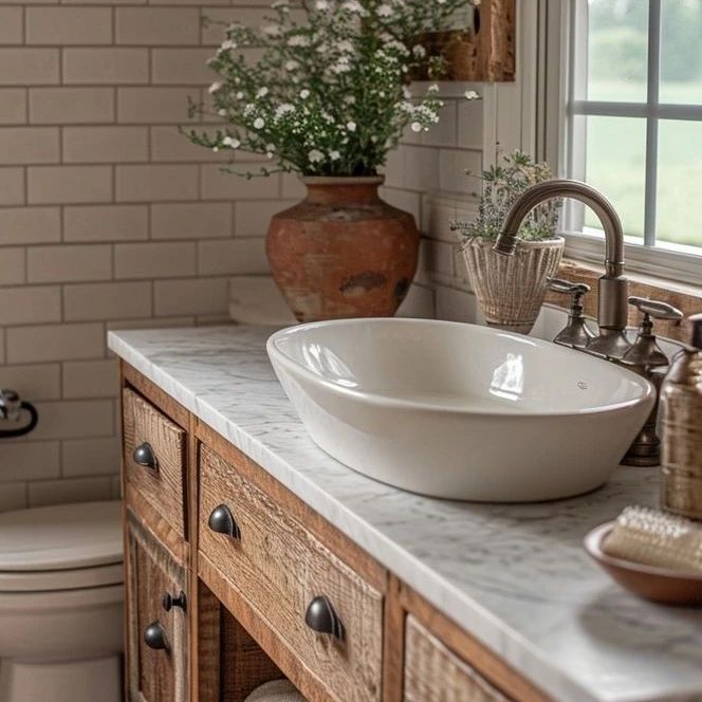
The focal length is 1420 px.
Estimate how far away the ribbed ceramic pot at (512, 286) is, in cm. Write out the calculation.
Edges: (461, 254), (563, 254)
Actual span ≈ 16.0 cm
Span in the image = 563 - 461 = 102 px
Depth = focal length * actual span / span in the image = 1420 * 16.0 / 102 = 222.7 cm
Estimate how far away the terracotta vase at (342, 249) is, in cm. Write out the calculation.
Edges: (265, 249), (419, 249)
Actual span ≈ 30.0 cm
Span in the image = 419 - 265 = 154 px
Depth = focal length * actual span / span in the image = 1420 * 30.0 / 154 = 276.6 cm
